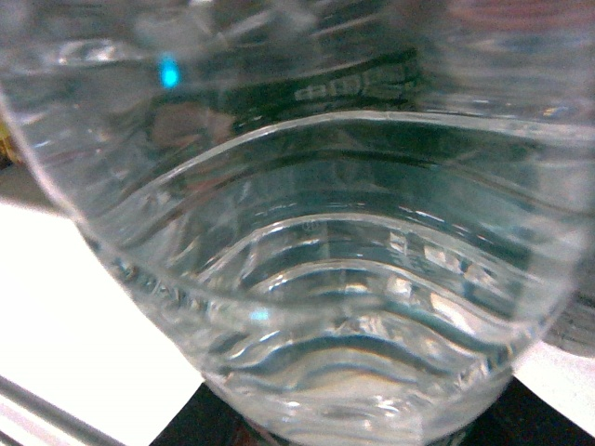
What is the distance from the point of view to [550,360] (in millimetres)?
161

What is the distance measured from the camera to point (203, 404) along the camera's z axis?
6.6 cm

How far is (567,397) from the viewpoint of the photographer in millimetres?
151

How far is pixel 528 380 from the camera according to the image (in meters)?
0.158

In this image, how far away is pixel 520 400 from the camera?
2.55 inches

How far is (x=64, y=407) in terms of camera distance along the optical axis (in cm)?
18.7

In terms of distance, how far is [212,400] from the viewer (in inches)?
2.62
